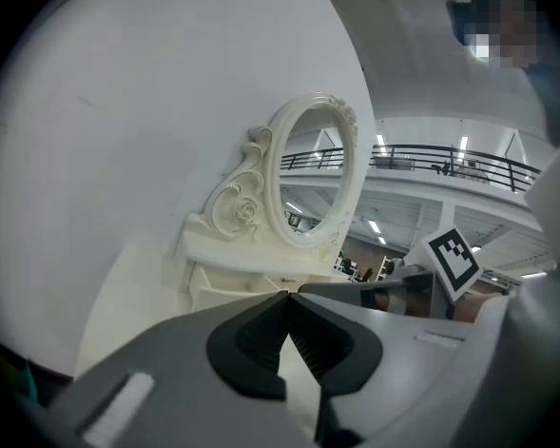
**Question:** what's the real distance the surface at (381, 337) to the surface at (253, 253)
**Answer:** 40.2 cm

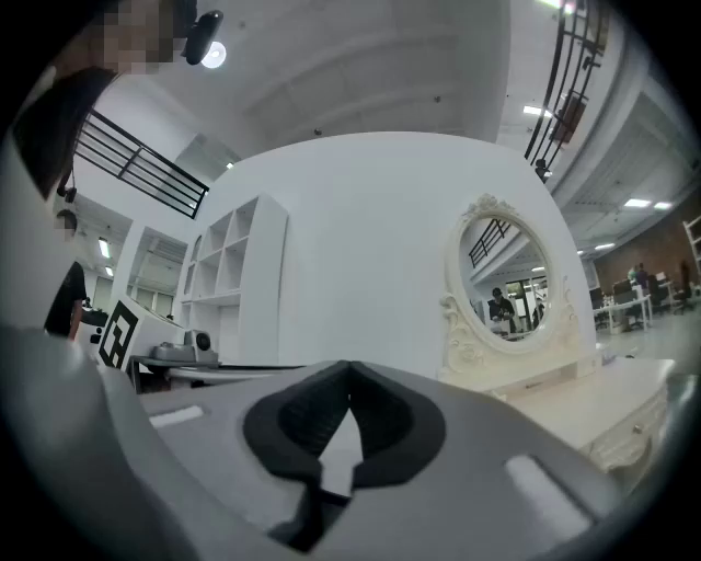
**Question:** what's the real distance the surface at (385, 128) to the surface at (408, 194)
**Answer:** 393.3 cm

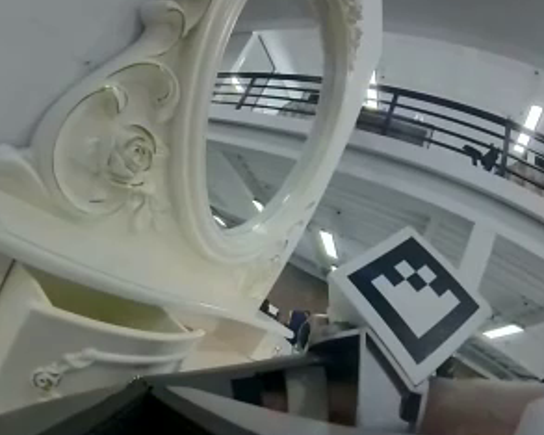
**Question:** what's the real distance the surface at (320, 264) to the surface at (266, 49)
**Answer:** 378.0 cm

